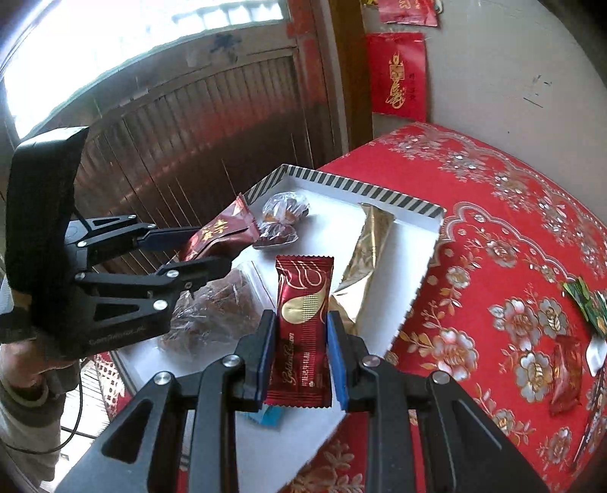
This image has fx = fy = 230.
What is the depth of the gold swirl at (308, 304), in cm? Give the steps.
Actual size ≈ 2.5 cm
Edges: (283, 318), (324, 296)
Size in the image = sqrt((324 - 283)^2 + (318 - 296)^2) = 47 px
Depth = focal length * actual size / size in the image = 230 * 2.5 / 47 = 12.2 cm
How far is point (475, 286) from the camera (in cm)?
18.5
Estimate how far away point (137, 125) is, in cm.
29.7
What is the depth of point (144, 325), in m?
0.091
